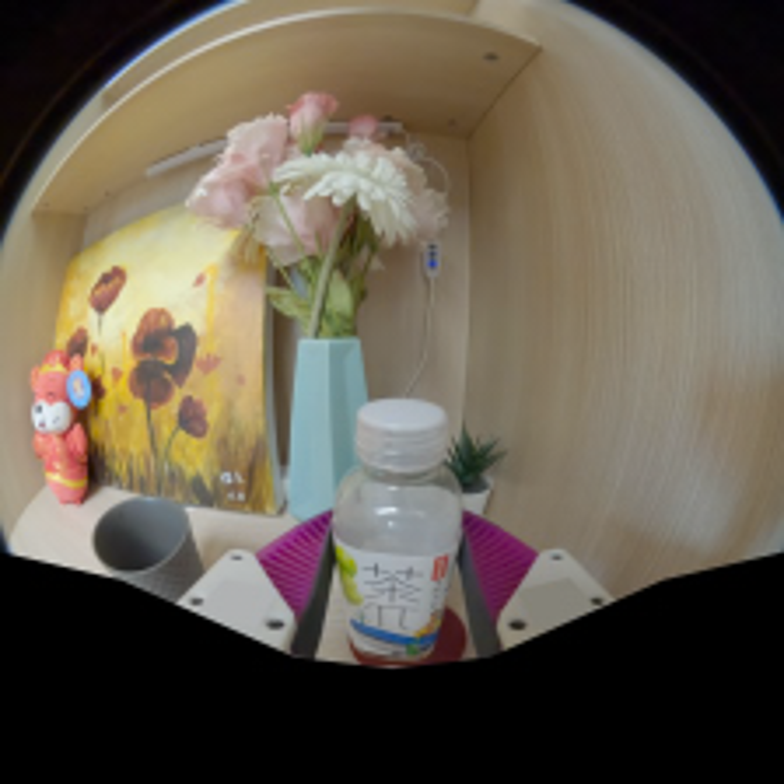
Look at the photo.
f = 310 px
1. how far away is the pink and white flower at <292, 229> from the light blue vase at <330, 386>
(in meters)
0.131 meters
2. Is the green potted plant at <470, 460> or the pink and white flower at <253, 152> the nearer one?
the pink and white flower
